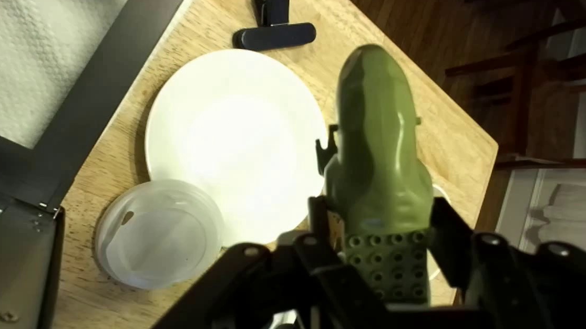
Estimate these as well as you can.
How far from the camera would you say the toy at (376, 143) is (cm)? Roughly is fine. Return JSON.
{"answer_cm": 14}
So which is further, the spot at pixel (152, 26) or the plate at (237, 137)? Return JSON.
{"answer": "plate at (237, 137)"}
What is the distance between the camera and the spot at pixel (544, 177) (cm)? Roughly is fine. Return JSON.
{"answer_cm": 195}
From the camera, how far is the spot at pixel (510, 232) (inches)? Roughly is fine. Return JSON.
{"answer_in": 78}
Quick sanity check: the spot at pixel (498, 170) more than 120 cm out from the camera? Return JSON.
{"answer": true}
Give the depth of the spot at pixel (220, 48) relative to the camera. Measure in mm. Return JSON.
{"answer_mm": 350}
